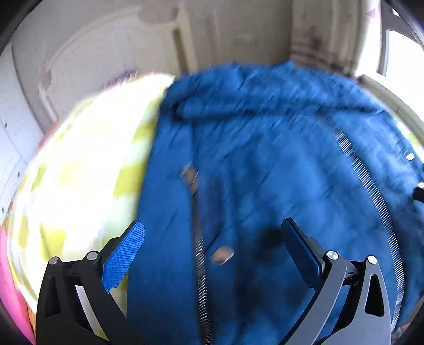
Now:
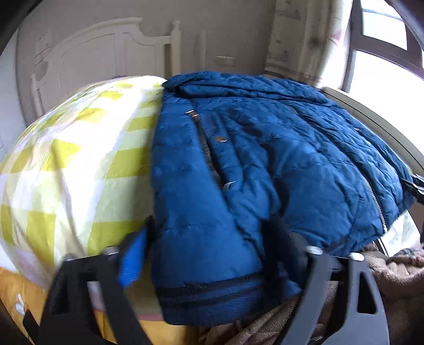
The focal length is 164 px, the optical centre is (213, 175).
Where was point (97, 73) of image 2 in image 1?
[105, 70]
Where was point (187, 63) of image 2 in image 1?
[201, 44]
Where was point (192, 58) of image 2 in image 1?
[206, 40]
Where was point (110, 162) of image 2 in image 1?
hidden
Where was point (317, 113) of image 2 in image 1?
[368, 141]
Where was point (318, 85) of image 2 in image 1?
[355, 73]
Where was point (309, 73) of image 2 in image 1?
[345, 56]
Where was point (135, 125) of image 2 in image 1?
[122, 183]
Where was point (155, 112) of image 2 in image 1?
[147, 153]
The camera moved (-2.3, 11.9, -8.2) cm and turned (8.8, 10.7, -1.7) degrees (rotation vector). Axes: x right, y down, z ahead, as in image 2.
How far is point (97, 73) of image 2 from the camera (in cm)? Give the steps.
In image 1: (105, 70)
Lens distortion: too large to triangulate
Estimated depth ≈ 85.5 cm
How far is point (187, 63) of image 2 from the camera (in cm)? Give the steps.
In image 1: (201, 44)
Lens distortion: too large to triangulate
Estimated depth ≈ 102.4 cm
